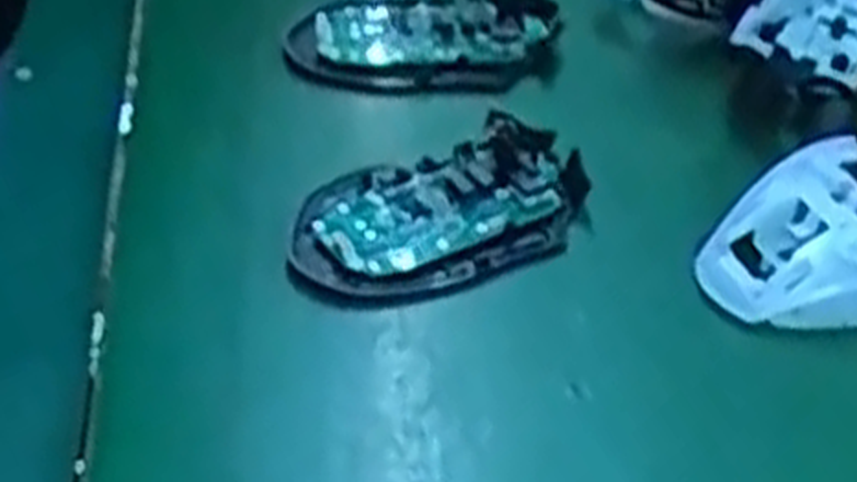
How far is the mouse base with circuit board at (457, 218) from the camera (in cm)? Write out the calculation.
Edges: (290, 271), (580, 161)
Real size ≈ 11.4 cm
Apparent size = √((580 - 290)² + (271 - 161)²) = 310 px
Focal length ≈ 1400 px
Depth = focal length × real size / apparent size = 1400 × 11.4 / 310 = 51.5 cm
